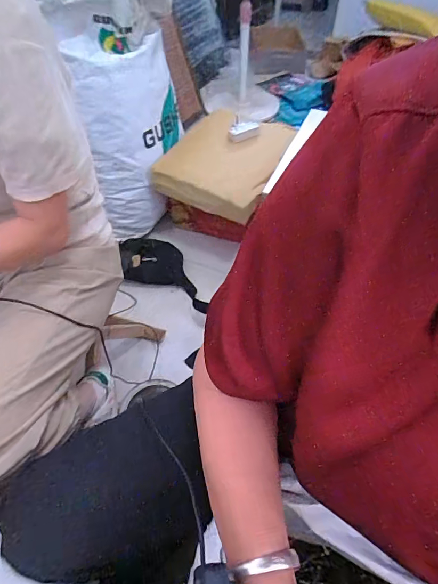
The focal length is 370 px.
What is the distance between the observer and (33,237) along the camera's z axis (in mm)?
499

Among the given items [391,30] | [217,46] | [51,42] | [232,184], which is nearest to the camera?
[51,42]

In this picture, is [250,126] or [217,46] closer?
[250,126]

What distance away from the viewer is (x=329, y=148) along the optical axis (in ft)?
3.28

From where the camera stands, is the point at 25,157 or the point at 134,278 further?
the point at 134,278

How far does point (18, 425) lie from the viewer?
0.44 m

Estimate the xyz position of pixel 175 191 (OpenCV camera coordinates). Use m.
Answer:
(-0.126, -0.287, 1.051)

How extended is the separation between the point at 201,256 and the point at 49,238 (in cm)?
67.3

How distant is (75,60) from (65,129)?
0.57 metres

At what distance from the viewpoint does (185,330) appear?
39.99 inches

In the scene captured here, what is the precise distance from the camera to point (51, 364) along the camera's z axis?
50.7 centimetres

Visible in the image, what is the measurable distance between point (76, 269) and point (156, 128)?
2.117 feet

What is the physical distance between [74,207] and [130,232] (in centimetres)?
61.4

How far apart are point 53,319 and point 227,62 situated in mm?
2235

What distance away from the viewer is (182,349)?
3.154 feet

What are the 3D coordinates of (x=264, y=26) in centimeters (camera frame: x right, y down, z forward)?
(29.2, -172.3, 238.8)

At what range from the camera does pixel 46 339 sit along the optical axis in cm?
51.2

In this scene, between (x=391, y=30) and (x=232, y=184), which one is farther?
(x=391, y=30)

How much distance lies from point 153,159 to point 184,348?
56.2cm

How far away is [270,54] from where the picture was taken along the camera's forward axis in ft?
6.40

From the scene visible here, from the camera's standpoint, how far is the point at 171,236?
1.19 m

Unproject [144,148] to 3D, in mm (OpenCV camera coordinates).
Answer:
(-213, -410, 1056)

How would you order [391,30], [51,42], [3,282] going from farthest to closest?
[391,30] > [3,282] > [51,42]
